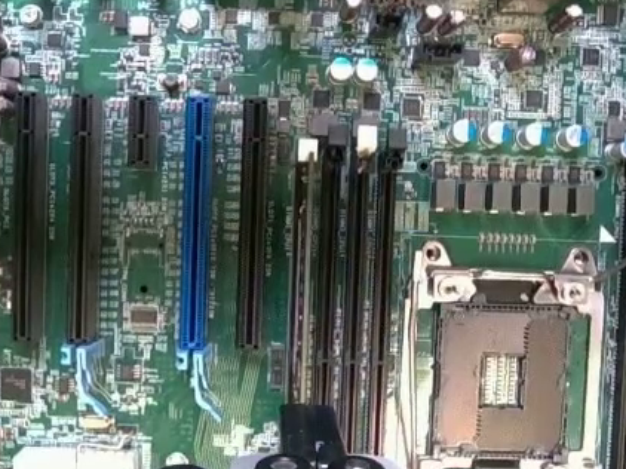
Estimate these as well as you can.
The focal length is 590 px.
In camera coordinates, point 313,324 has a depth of 22 cm.
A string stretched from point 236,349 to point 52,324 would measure 7 cm.
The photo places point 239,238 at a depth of 21 cm.
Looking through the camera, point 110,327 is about 21 cm away.
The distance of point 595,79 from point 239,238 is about 15 cm.
